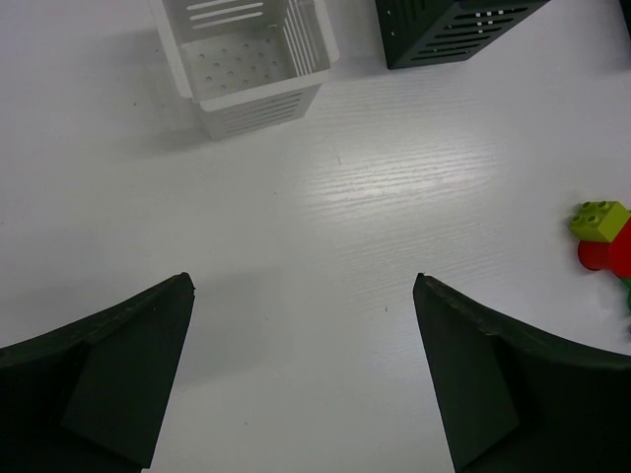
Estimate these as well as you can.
Between the surface at (564,450) and the surface at (270,382), the one that lies farther from the camera is the surface at (270,382).
Looking through the camera, the surface at (505,142) is about 339 mm away.
The photo places the surface at (188,419) at a depth of 302 mm.
The direct distance between the surface at (419,90) and the surface at (270,382) works out to 271 mm.
From the viewpoint of this photo, the surface at (519,140) is 342 mm away.
The Euclidean distance from the surface at (38,23) to the surface at (505,142) measures 374 mm.
The actual distance between the surface at (564,450) and the surface at (188,419) is close to 298 mm.
